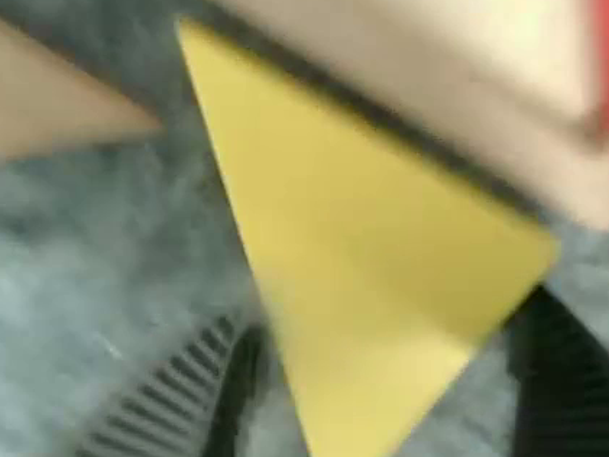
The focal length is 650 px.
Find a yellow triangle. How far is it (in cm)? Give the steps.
Pixel: (389, 265)
Opposite edges: (253, 271), (488, 196)
Apparent span = sqrt((488 - 253)^2 + (271 - 196)^2) = 247 px
Actual span: about 4.1 cm
Depth = focal length * actual span / apparent span = 650 * 4.1 / 247 = 10.8 cm
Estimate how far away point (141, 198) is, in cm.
11.2
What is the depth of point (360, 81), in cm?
10.4
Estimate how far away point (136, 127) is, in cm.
10.5
